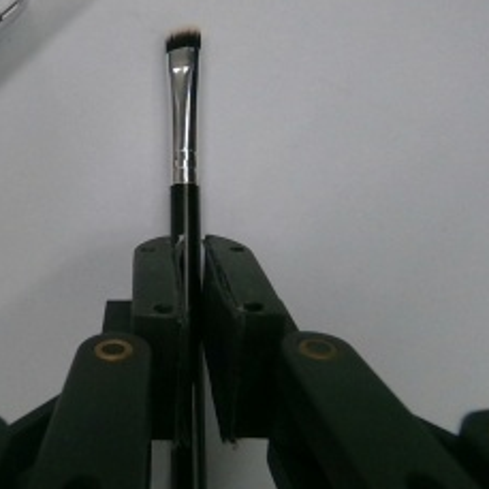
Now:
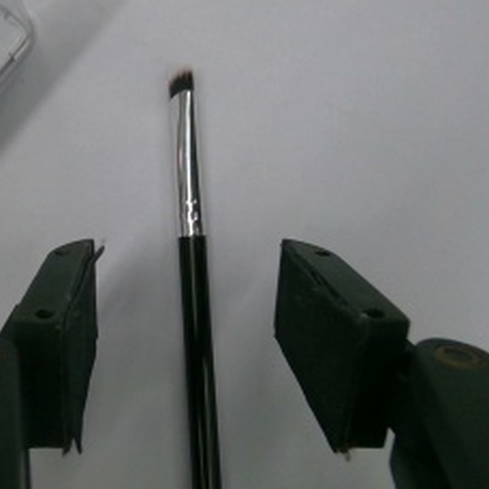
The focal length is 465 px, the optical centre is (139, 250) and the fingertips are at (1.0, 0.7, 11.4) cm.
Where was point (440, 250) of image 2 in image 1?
[440, 228]
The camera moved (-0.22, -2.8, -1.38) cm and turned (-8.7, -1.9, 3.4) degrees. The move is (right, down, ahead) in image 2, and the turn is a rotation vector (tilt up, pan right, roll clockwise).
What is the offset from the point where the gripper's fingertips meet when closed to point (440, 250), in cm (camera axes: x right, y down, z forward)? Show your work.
Same point in image 1: (440, 228)
Lens distortion: small
Corrected for the turn = (440, 228) rotated by (8.7, 1.9, -3.4) degrees = (465, 136)
Disparity in y = 136 - 250 = -114 px
Pixels from centre = 136 - 250 = -114 px
Depth = (focal length * move down - pixels from centre * move ahead) / disparity = (465 * (-2.8) - (-114) * (-1.38)) / (-114) = (-1302 - 157.32) / (-114) = -1459.32 / (-114) = 12.8 cm
Right of the camera = (x - centre x) * depth / focal length = (440 - 139) * 12.8 / 465 = 8.3 cm
Down from the camera = (y - centre y) * depth / focal length = (250 - 250) * 12.8 / 465 = 0.0 cm
From the fingertips = (right, down, depth) - fingertips = (8.3, 0.0, 12.8) - (1.0, 0.7, 11.4) = (7.3, -0.7, 1.4) cm
Would closing now pinch that exact spot? no
